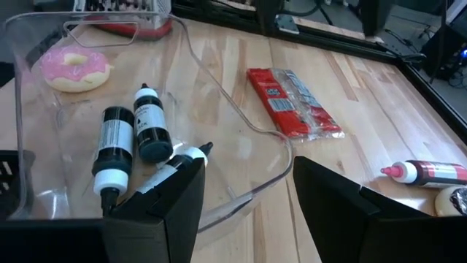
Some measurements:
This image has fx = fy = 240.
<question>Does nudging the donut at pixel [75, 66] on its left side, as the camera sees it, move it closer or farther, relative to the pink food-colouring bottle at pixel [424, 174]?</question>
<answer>closer</answer>
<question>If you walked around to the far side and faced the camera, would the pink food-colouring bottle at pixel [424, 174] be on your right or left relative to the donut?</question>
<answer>left</answer>
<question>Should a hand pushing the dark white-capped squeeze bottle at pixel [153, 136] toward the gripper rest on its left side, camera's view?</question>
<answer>yes</answer>
